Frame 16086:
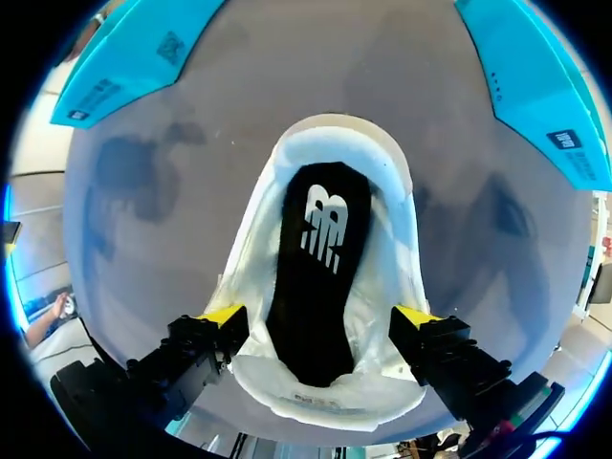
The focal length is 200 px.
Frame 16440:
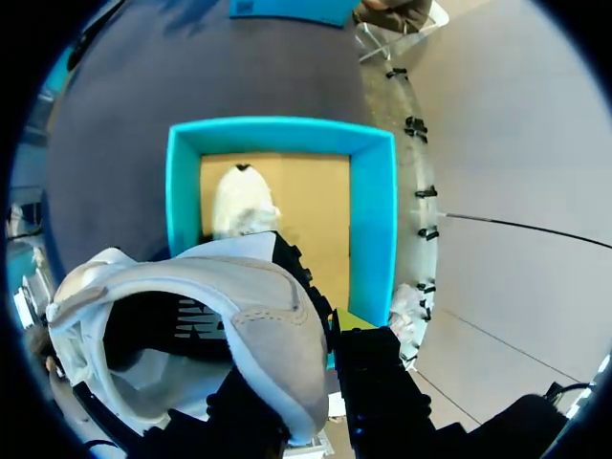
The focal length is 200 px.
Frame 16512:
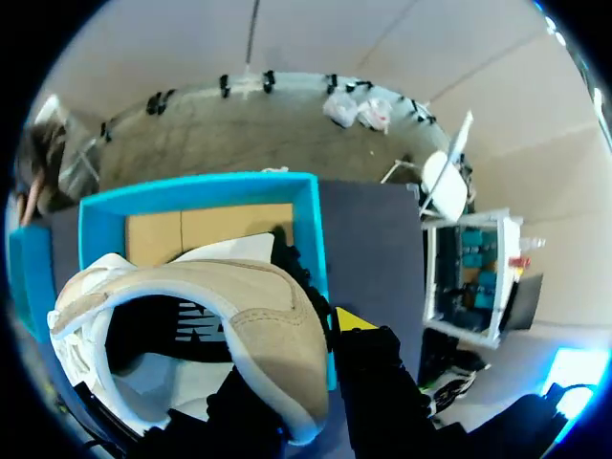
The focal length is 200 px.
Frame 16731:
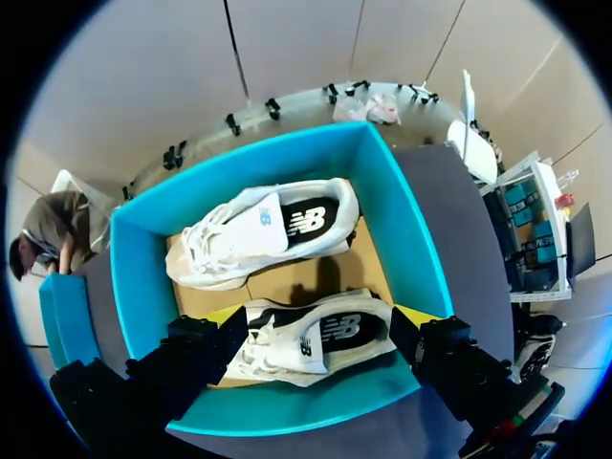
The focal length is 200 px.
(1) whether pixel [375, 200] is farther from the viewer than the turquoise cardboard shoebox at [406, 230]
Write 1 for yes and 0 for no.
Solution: 1
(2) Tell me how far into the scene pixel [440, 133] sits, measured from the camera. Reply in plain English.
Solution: Estimated at 1.404 m.
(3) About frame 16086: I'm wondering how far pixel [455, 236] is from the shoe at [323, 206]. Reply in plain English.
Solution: Straight line: 0.144 m.
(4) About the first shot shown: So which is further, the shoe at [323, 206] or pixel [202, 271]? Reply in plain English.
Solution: Pixel [202, 271] lies farther out.
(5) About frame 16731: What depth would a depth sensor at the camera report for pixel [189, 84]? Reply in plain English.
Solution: 0.753 m from the camera.
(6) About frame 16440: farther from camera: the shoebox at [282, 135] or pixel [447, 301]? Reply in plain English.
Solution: Pixel [447, 301] is farther.
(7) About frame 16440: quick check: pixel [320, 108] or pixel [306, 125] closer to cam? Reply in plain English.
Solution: pixel [306, 125]
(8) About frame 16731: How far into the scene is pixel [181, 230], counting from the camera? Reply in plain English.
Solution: Maybe 0.297 m.
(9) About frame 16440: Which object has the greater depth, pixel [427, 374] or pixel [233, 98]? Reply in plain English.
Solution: Pixel [427, 374] is the farther one.
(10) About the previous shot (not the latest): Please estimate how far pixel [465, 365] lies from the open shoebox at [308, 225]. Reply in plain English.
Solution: That's roughly 1.530 m.
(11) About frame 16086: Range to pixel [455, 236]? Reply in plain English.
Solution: 0.172 m.
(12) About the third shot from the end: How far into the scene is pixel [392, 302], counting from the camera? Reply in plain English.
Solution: Its depth is about 1.450 m.
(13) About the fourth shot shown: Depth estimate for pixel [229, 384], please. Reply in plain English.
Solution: It's roughly 0.243 m from the lens.
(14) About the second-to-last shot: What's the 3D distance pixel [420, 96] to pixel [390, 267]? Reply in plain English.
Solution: Roughly 1.918 m in a straight line.
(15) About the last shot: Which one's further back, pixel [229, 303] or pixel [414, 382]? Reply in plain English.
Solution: Pixel [229, 303], it's more distant.
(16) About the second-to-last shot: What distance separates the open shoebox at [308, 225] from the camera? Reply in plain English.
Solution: Depth: 0.265 m.
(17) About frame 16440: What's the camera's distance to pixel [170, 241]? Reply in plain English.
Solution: Estimated at 0.187 m.
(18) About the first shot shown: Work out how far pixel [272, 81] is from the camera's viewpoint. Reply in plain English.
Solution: Somewhere near 0.154 m.
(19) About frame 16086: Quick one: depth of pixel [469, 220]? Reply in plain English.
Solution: 0.168 m, roughly.
